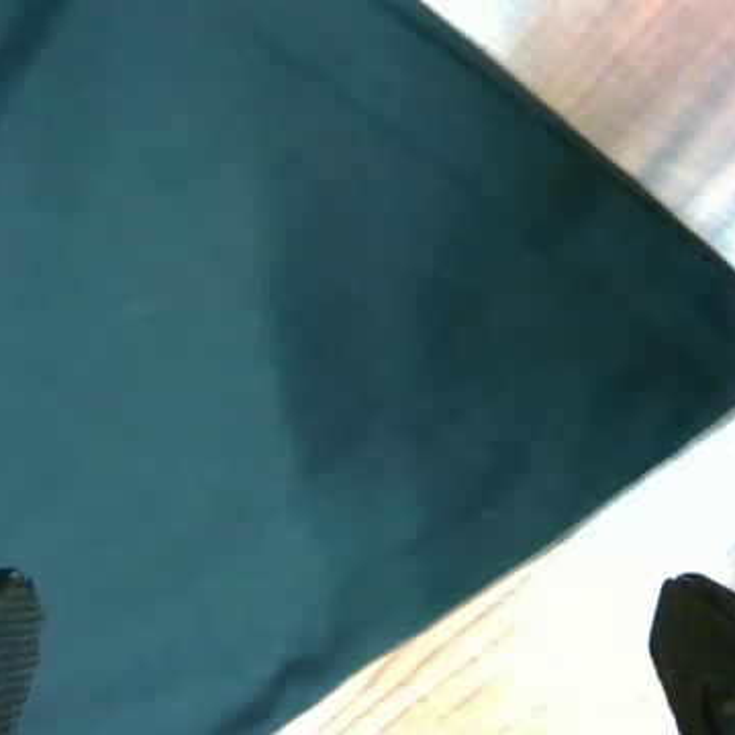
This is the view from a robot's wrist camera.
What two moves in the plane at right angles to the fingers would put the TCP in line with the dark fabric @ [209, 325]?
=> 3.5 cm to the left, 1.0 cm up.
Tool tip moves 5 cm along its heading. Still short of the dark fabric @ [209, 325] afterwards?
=> Yes.
